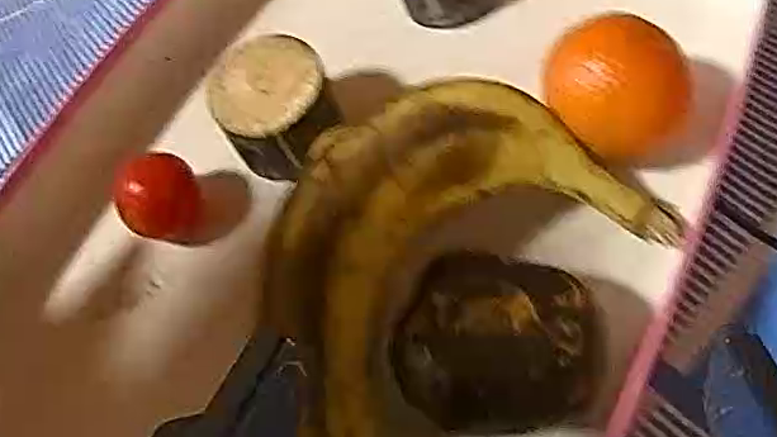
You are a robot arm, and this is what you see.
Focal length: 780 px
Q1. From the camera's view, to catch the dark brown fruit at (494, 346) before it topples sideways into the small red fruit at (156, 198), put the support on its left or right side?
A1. left

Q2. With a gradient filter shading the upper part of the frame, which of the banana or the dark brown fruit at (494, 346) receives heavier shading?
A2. the banana

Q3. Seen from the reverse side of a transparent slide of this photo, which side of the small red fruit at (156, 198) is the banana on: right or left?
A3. left

